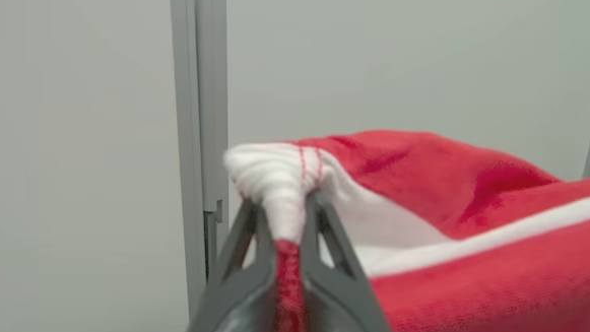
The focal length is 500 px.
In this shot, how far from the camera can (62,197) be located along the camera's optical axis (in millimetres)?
544

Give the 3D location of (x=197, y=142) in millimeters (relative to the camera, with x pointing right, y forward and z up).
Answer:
(-123, 635, 29)

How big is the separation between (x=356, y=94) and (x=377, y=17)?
0.385 feet

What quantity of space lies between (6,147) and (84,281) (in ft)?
0.60

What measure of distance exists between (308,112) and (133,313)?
1.164ft

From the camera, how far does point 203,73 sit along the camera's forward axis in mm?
612

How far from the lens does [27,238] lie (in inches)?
20.91

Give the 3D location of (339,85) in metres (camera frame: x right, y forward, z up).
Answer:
(0.065, 0.722, 0.116)

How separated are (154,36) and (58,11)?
0.10 m

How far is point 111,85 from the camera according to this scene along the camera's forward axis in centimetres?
54.4

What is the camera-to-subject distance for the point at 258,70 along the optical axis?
646 mm

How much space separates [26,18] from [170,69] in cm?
15.7

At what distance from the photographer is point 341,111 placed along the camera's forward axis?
73.8 centimetres

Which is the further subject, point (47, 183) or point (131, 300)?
point (131, 300)

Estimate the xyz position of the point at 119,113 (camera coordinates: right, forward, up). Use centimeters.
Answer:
(-19.6, 55.8, 5.9)

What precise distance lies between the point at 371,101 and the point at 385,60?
0.07 m

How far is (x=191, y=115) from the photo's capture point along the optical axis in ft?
2.03

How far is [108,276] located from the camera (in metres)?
0.60

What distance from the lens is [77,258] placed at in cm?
57.3

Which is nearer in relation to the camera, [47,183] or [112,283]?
[47,183]
